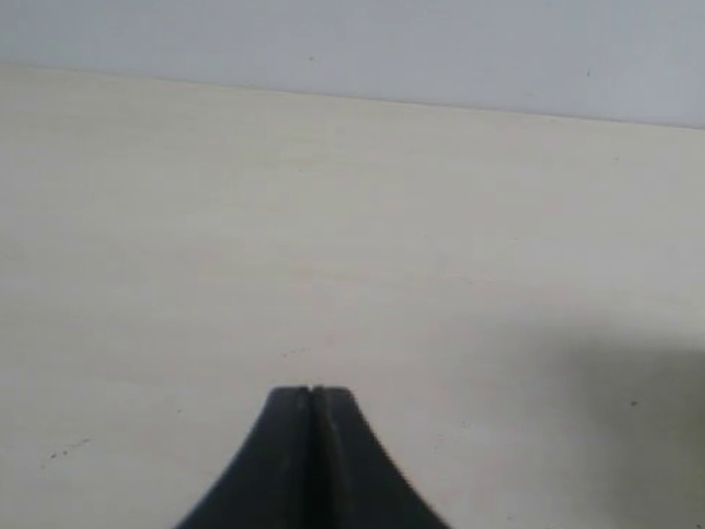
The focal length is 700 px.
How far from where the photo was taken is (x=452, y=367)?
1.241 ft

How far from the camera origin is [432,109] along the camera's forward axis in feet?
2.13

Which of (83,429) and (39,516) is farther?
(83,429)

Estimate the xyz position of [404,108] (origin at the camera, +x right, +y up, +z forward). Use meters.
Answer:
(0.047, 0.142, 0.645)

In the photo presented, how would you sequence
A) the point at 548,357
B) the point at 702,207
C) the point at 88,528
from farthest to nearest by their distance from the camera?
the point at 702,207 → the point at 548,357 → the point at 88,528

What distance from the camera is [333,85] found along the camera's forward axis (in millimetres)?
648

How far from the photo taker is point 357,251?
1.490ft

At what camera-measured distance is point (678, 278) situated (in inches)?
18.62

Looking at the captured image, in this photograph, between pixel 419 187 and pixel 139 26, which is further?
pixel 139 26

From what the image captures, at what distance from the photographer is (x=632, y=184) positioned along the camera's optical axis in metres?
0.57

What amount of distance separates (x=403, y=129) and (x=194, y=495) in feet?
1.28

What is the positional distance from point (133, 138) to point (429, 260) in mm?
255

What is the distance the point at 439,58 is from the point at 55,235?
37.1 cm

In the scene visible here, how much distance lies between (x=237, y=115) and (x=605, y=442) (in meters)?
0.39

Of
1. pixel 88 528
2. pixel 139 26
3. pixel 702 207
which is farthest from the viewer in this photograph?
pixel 139 26

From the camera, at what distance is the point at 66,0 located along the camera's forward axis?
59.9cm

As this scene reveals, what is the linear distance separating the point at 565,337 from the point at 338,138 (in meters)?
0.26

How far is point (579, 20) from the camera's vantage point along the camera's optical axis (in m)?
0.62

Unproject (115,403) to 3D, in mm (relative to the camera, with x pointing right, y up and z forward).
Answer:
(-113, -66, 333)

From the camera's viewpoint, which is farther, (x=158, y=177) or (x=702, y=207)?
(x=702, y=207)

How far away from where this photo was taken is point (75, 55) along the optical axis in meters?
0.63

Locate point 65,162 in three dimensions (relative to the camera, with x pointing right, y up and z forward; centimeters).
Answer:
(-20.9, 7.4, 50.2)

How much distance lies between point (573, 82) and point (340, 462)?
62.4 centimetres
